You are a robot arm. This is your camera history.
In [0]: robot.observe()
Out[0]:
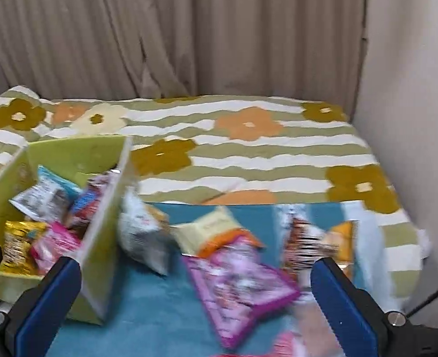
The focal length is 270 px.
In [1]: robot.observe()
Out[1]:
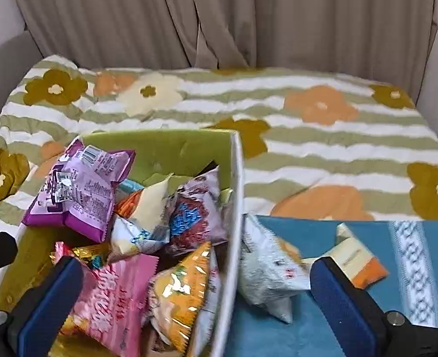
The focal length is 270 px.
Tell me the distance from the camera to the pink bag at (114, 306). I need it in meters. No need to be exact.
roughly 0.23 m

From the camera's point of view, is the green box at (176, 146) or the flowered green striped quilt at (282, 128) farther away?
the flowered green striped quilt

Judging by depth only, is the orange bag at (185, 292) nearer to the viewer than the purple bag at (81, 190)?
yes

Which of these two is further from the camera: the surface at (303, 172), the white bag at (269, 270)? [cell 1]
the surface at (303, 172)

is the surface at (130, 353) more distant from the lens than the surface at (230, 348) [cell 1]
no

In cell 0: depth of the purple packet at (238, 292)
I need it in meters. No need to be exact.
roughly 0.30 m

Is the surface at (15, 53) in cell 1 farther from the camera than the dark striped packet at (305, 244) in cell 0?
yes

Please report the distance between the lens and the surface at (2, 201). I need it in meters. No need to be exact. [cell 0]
roughly 0.39 m

